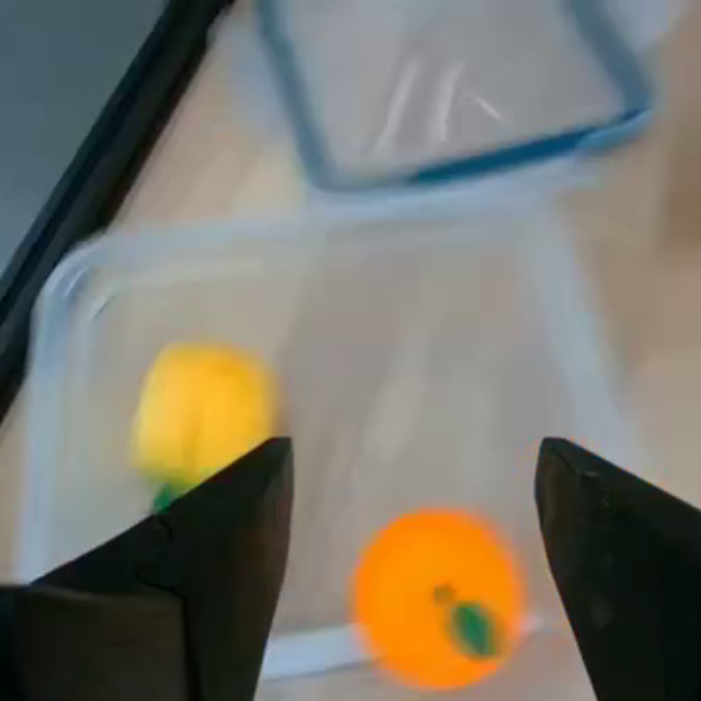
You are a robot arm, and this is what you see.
The orange fruit near (439, 592), relative to the gripper: left side or right side?
Confirmed: right.

As the gripper's camera sees it, which way, up or down, to aim at the orange fruit near (439, 592)?
Down, in the camera frame.

Tell me whether the jaws would still fall short of the orange fruit near (439, 592) once pushed 90 mm along their axis. Yes or no?
no

